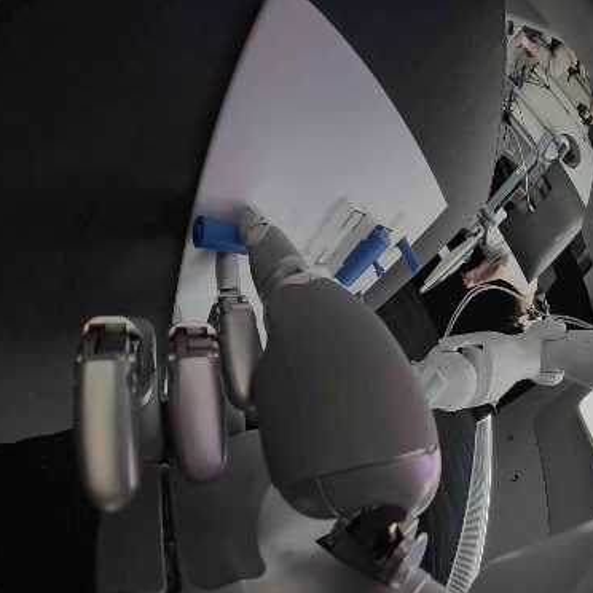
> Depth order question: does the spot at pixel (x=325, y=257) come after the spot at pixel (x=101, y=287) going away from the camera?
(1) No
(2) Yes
(2) Yes
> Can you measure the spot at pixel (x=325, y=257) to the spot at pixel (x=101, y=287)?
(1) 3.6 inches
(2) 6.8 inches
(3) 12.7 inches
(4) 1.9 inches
(2) 6.8 inches
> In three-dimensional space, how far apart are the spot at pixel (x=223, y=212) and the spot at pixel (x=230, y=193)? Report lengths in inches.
0.4 inches
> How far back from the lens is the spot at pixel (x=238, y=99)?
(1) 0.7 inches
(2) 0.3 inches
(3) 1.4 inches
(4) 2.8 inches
(4) 2.8 inches
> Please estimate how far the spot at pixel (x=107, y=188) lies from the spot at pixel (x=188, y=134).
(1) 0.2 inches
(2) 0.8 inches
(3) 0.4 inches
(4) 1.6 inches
(4) 1.6 inches
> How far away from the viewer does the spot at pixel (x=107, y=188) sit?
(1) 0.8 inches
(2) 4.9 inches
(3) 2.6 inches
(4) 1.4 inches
(3) 2.6 inches
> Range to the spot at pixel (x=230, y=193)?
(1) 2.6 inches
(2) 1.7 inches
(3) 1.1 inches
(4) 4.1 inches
(4) 4.1 inches
